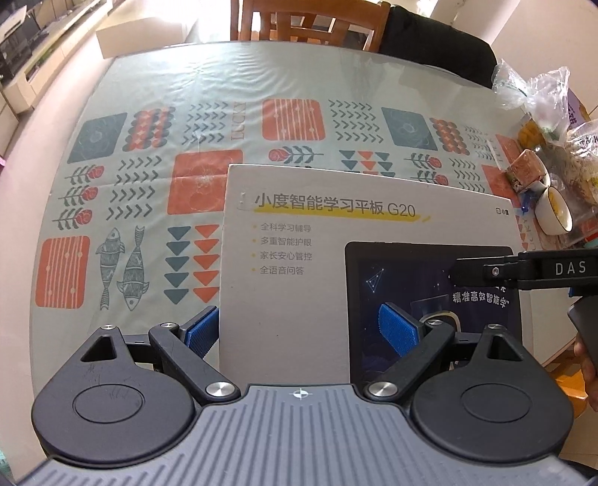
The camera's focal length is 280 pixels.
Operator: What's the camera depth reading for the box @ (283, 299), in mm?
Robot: approximately 138 mm
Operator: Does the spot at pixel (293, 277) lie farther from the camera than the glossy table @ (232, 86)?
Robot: no
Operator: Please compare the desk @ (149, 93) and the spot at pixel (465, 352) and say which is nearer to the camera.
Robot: the spot at pixel (465, 352)
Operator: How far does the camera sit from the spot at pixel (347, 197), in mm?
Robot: approximately 161 mm
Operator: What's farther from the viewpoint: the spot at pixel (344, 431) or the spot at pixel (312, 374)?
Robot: the spot at pixel (312, 374)
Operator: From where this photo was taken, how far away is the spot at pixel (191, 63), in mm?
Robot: approximately 451 mm
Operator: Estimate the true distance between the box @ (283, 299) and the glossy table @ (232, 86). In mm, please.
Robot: approximately 442 mm
